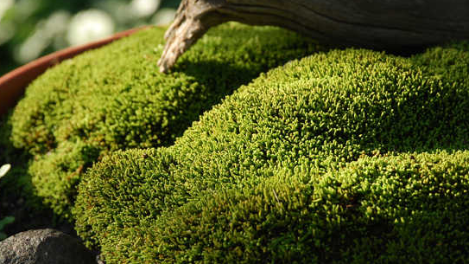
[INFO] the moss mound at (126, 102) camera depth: 48.9 cm
